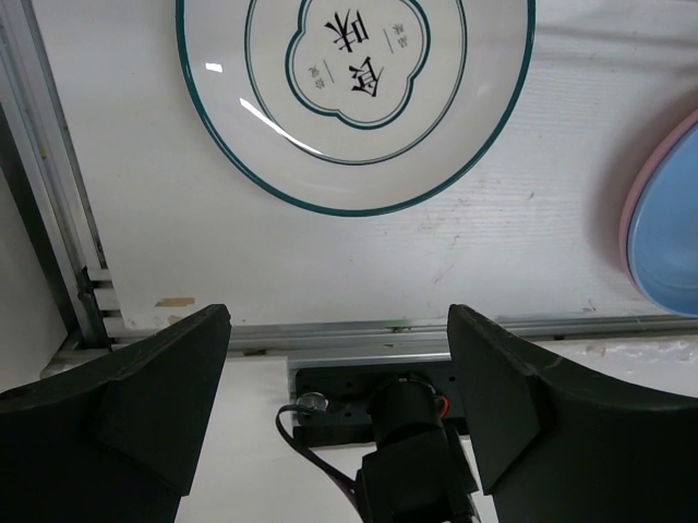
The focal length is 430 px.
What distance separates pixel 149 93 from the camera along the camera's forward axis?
266mm

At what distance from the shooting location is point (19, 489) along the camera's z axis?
6.0cm

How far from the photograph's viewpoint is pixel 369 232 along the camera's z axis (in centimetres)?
33.0

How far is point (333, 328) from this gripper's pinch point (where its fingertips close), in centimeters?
22.8

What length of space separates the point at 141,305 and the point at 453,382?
0.962 feet

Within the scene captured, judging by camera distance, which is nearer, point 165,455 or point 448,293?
point 165,455

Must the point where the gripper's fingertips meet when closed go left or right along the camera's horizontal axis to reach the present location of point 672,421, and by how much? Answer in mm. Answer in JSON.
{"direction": "right", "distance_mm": 39}

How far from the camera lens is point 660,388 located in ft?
1.49

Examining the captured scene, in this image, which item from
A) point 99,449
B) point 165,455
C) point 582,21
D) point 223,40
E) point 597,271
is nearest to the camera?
point 99,449

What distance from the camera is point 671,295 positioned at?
36.8cm

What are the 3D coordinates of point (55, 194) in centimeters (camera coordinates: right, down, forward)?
(-22.7, -5.6, 32.3)

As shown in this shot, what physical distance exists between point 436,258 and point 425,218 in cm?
3.8

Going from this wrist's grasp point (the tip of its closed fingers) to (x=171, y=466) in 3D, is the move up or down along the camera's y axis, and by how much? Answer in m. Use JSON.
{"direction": "down", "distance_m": 0.032}

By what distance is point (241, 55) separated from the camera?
247mm

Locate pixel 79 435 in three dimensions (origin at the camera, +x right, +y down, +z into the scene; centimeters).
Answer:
(-4.5, 2.8, 6.9)

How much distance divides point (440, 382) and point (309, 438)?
14.5cm

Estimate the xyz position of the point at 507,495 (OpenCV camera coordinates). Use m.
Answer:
(0.034, 0.049, 0.092)

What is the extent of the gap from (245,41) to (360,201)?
0.381ft

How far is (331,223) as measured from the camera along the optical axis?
0.32m

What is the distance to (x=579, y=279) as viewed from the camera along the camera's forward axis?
374mm

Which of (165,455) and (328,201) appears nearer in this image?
(165,455)

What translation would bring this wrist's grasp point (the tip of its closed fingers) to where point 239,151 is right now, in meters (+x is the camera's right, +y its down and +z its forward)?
(-0.065, -0.089, 0.118)

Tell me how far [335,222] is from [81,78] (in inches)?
7.29

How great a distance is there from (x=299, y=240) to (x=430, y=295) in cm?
12.3

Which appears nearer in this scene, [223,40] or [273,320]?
[223,40]

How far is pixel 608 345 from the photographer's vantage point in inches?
16.28

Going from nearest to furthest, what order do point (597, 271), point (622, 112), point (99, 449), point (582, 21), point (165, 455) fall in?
point (99, 449) → point (165, 455) → point (582, 21) → point (622, 112) → point (597, 271)
